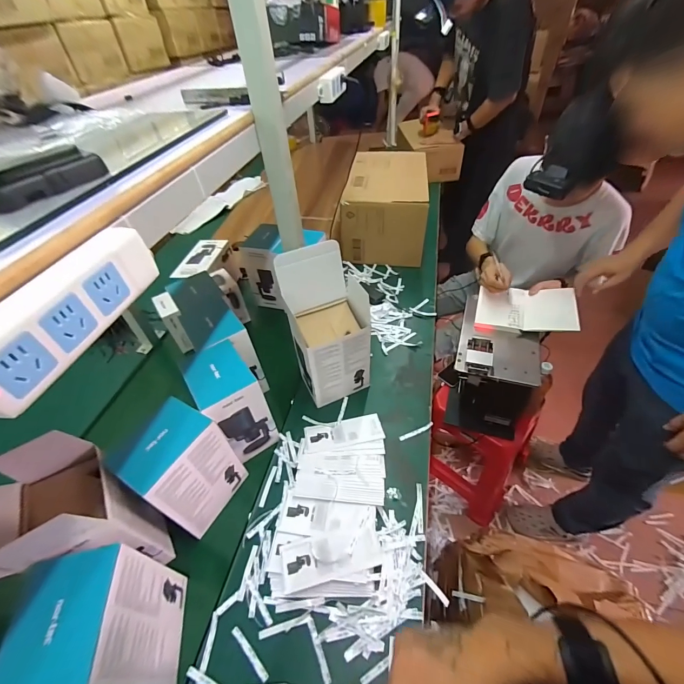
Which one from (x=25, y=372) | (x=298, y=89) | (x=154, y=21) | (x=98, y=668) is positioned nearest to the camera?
(x=25, y=372)

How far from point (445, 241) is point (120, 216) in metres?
2.52

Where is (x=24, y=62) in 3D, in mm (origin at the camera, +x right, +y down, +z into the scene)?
(-1014, -894, 1073)

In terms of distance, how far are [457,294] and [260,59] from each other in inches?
45.69

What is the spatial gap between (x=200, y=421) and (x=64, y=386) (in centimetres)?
68.0

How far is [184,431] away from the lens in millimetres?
579

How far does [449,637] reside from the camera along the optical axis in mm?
308

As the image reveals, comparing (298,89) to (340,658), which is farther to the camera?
(298,89)

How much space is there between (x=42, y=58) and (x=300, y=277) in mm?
1274

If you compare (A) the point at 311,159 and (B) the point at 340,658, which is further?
(A) the point at 311,159

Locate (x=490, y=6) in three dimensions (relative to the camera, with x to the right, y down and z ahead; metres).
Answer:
(0.590, -1.331, 1.332)

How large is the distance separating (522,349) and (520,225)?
0.48 m

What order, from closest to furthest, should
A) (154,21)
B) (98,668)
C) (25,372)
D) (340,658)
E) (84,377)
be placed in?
(25,372) → (98,668) → (340,658) → (84,377) → (154,21)

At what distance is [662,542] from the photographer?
126.2 centimetres

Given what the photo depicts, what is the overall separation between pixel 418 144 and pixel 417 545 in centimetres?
178.9

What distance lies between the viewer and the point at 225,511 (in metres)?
0.73

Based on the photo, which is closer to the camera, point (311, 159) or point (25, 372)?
point (25, 372)

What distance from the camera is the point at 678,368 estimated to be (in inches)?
29.31

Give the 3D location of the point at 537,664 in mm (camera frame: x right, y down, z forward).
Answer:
(161, 265, 278)

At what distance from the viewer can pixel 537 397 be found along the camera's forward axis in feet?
3.31

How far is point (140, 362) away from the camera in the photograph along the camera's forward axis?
1.09 meters

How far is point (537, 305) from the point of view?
1.01 metres

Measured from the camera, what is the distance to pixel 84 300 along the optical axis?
260 millimetres
